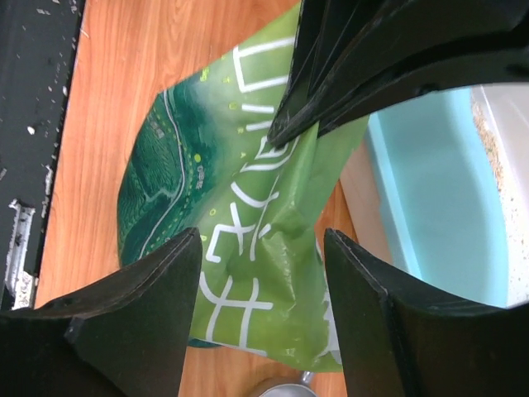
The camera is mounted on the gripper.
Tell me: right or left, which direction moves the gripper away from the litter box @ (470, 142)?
left
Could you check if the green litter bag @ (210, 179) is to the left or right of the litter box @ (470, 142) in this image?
left
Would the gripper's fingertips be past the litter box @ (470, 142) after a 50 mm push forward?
no
